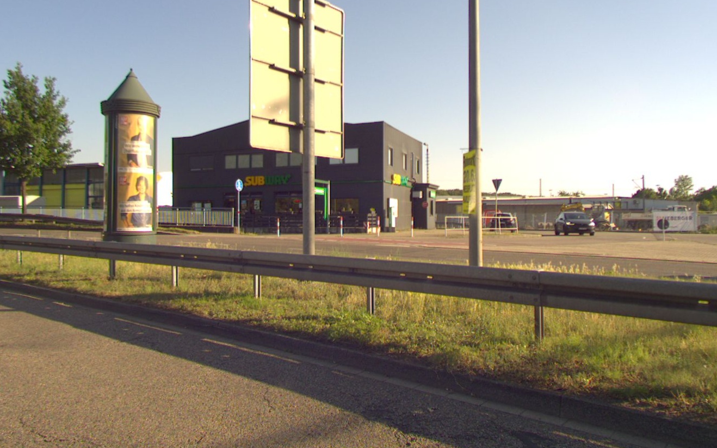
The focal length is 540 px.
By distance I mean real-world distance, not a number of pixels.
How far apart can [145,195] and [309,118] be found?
27.3 feet

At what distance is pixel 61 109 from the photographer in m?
35.2

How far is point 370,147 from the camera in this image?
3667 centimetres

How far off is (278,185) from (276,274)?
109 ft

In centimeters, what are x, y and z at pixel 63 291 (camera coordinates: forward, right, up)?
(907, -495, -109)

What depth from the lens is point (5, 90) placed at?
110ft

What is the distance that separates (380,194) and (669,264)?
2347cm

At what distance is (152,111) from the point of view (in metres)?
16.2

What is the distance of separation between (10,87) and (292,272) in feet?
117

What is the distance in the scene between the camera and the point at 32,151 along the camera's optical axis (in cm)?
3365

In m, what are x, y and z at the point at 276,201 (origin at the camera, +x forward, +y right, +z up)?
(45.46, -6.89, 1.87)

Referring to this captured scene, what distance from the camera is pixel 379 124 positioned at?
120 ft

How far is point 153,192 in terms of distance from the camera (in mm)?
16433

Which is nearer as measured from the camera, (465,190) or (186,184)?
(465,190)

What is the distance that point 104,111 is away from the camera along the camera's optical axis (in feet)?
51.7

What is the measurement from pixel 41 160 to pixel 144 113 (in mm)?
23325

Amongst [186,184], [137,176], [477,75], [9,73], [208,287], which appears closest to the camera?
[477,75]

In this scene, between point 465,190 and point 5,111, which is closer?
point 465,190

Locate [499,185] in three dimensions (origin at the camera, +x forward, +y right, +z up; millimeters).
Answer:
(32397, 8353, 2248)

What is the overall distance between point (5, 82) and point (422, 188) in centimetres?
2972

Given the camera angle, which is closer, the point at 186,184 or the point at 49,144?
the point at 49,144

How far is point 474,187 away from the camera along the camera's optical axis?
7.85 m

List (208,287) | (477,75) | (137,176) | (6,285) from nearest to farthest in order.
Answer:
1. (477,75)
2. (208,287)
3. (6,285)
4. (137,176)
